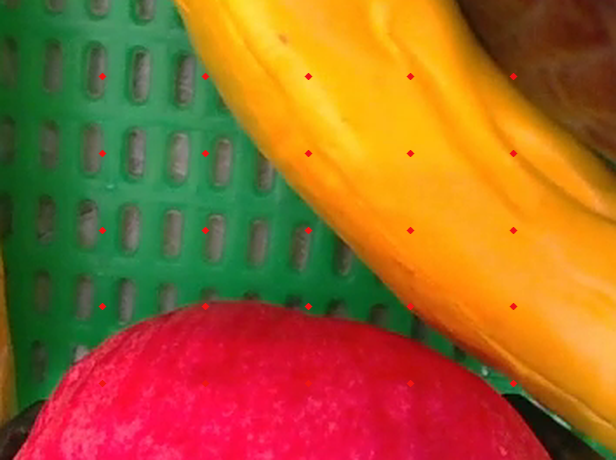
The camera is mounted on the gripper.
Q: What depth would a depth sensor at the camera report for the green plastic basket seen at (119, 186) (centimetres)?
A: 10.7
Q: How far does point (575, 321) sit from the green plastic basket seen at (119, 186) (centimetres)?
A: 6.9
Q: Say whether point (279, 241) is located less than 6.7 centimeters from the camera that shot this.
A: no
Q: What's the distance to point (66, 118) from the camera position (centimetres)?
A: 10.4
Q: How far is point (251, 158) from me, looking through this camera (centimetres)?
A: 10.7
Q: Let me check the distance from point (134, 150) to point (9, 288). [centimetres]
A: 3.2
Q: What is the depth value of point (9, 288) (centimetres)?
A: 11.0
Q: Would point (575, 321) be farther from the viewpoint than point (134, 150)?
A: no
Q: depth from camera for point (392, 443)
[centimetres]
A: 6.5
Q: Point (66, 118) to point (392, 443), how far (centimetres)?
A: 7.1
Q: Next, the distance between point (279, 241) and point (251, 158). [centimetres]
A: 1.4
